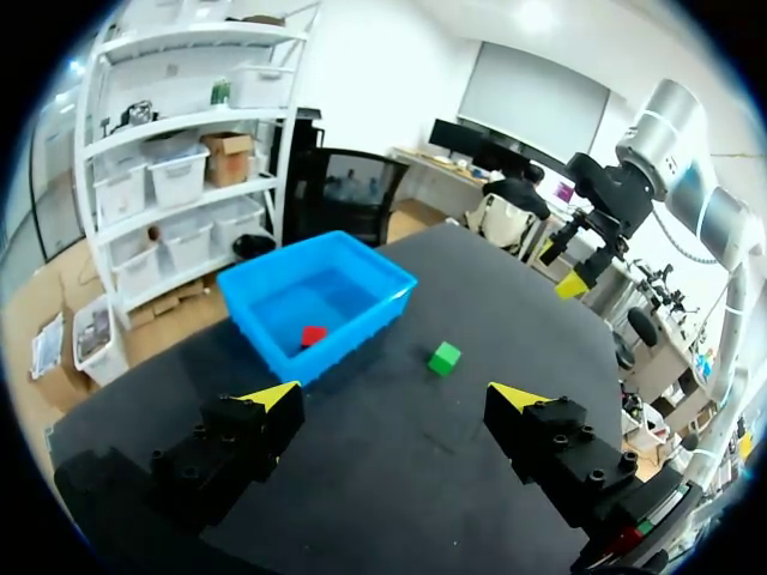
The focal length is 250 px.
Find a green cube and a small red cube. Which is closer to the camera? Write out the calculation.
Green cube: at (446, 356), depth ≈ 32.6 cm
Small red cube: at (309, 334), depth ≈ 28.9 cm
Depths: 28.9 < 32.6
Answer: small red cube
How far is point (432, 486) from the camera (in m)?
0.208
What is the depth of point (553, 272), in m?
2.539
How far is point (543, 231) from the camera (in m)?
2.239
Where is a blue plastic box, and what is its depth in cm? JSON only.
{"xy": [326, 280], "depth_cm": 41.6}
